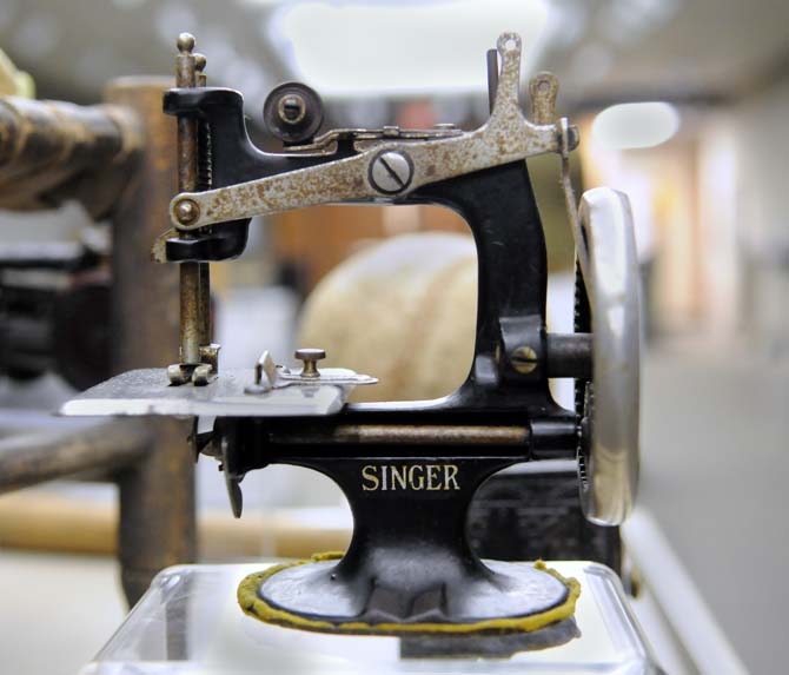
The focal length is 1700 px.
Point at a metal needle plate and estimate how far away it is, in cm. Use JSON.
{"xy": [204, 397], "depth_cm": 46.4}
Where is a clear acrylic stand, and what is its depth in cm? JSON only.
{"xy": [258, 647], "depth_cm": 47.1}
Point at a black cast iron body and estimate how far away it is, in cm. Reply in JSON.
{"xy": [490, 395], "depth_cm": 49.1}
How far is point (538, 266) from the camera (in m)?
0.502
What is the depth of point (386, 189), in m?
0.490
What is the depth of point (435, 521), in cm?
50.1
